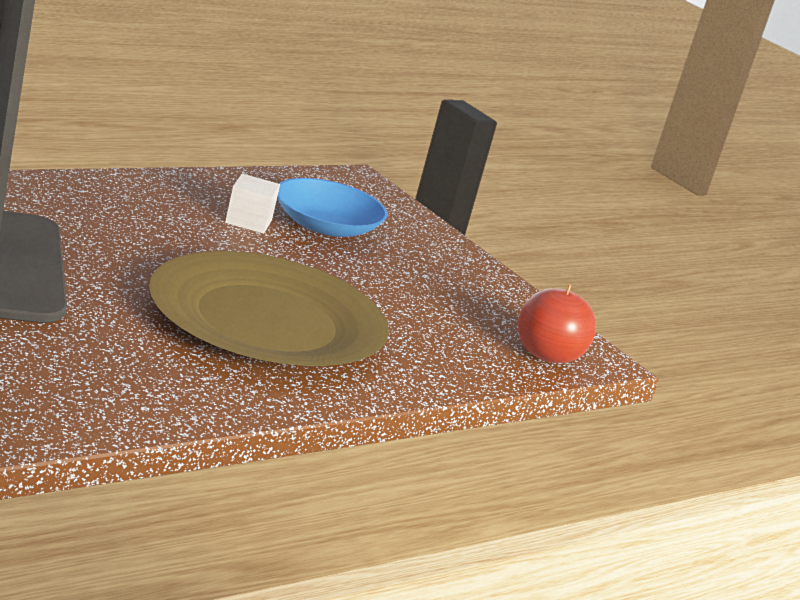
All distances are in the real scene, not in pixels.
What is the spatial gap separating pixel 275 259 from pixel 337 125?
274.9 centimetres

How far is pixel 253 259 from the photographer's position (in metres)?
1.602

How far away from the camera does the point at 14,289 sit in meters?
1.424

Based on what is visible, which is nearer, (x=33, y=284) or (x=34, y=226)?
(x=33, y=284)

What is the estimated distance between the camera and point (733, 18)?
4.403 metres

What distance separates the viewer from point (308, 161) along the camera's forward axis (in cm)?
400.7

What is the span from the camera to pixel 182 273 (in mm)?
1535

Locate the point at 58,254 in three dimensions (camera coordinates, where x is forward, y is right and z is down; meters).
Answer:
(1.512, -0.332, -0.044)

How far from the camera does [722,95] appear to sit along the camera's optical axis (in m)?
4.452

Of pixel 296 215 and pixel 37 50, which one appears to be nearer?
pixel 296 215

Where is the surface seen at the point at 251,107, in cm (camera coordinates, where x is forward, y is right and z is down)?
(428.2, -40.8, -52.9)

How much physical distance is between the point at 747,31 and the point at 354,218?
9.333 feet

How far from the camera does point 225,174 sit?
184.0 centimetres

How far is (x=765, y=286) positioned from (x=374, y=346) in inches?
106.21

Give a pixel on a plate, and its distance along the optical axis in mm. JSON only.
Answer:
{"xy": [269, 308], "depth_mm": 1533}

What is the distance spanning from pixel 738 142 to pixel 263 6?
1.658m

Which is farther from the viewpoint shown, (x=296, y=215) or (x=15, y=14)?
(x=296, y=215)

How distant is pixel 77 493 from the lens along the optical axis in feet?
7.915
